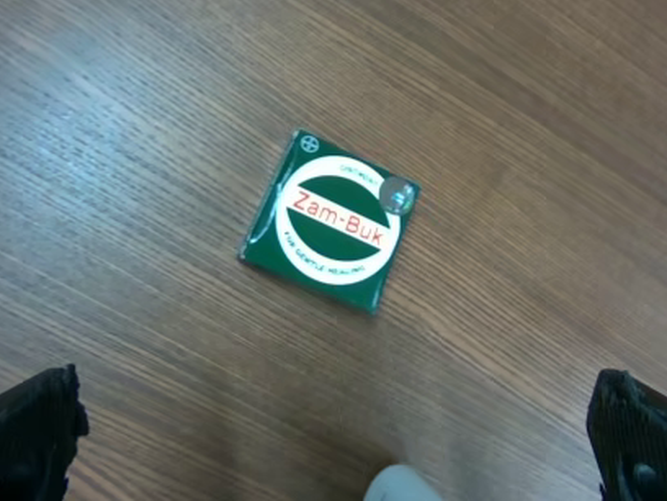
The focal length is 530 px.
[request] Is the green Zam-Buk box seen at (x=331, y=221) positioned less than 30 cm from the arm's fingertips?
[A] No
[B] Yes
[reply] [B]
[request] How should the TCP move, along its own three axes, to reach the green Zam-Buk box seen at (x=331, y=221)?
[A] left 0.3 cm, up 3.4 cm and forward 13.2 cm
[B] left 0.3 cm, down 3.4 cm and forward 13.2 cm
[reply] [B]
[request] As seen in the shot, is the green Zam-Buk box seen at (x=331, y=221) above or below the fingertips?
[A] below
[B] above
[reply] [B]
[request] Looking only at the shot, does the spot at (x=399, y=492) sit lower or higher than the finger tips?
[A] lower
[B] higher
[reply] [A]
